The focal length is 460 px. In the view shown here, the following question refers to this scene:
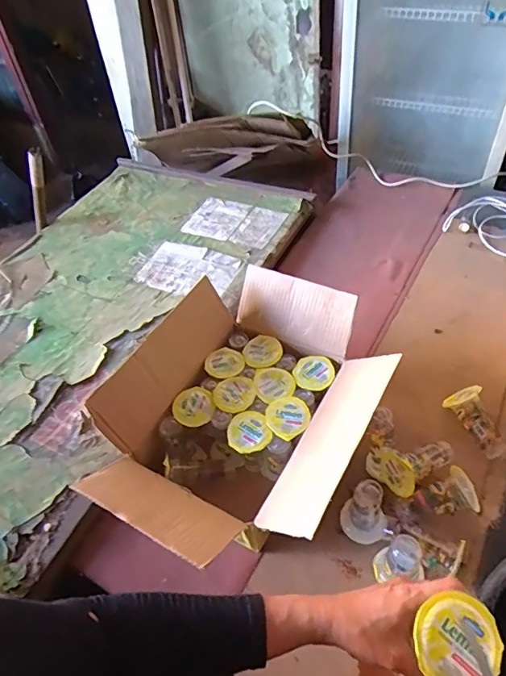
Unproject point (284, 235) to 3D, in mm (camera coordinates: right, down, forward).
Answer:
(83, -272, 1218)

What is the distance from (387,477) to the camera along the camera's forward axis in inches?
30.98

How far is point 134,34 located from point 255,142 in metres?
0.913

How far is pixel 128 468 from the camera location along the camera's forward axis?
27.82 inches

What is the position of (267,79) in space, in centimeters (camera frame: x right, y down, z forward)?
(6.0, -110.0, 194.2)

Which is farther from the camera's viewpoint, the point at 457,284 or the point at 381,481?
the point at 457,284

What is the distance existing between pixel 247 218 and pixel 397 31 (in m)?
0.713

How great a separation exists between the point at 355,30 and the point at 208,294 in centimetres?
98.8

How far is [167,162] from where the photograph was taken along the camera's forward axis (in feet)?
5.265

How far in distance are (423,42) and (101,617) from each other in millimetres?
1557

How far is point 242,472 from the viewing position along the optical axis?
0.811 metres

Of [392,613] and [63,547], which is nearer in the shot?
[392,613]

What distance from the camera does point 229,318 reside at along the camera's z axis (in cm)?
88.4

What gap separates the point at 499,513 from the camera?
752 mm

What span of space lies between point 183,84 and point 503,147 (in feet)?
4.466

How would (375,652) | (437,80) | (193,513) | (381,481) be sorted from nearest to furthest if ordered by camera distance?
(375,652) < (193,513) < (381,481) < (437,80)

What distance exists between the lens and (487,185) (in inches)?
54.24

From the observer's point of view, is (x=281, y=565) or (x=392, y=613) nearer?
(x=392, y=613)

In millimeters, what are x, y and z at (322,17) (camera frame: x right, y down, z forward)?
(269, -1235, 1758)

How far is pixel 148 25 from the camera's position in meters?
1.869

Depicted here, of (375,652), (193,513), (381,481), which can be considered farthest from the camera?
(381,481)

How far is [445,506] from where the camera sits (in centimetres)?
72.8

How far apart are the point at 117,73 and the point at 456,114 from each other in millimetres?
1758
